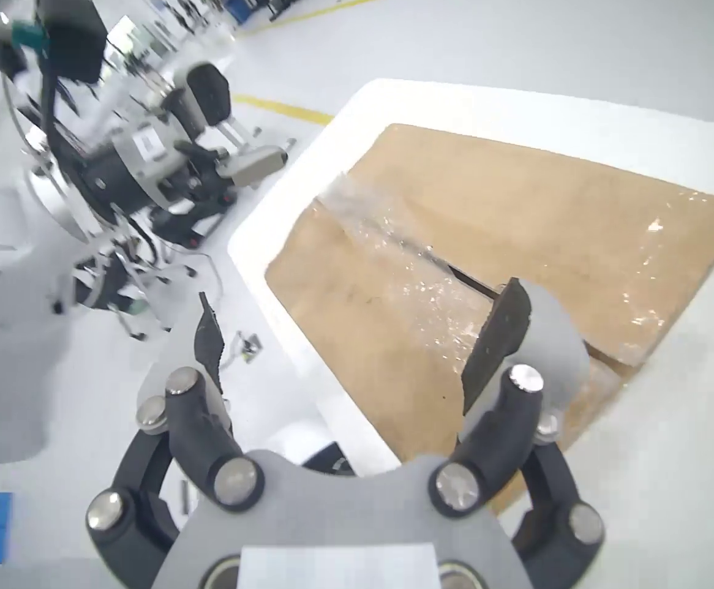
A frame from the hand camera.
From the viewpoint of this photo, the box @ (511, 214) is 21.5 centimetres away.
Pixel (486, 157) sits 24.8 centimetres from the camera.
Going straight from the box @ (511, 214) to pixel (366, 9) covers 344.5 centimetres.
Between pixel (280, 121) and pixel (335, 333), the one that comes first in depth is pixel (335, 333).
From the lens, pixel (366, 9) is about 250.4 centimetres away.
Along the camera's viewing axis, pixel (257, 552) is 4.8 centimetres out.
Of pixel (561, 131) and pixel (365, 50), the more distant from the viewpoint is pixel (365, 50).
